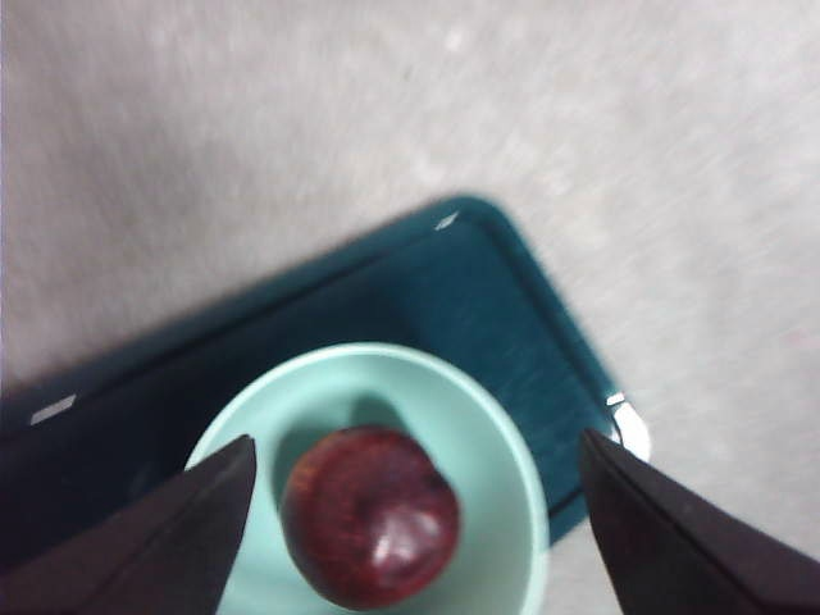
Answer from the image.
the dark maroon plum at pixel (369, 516) fingertip range: 7.9 cm
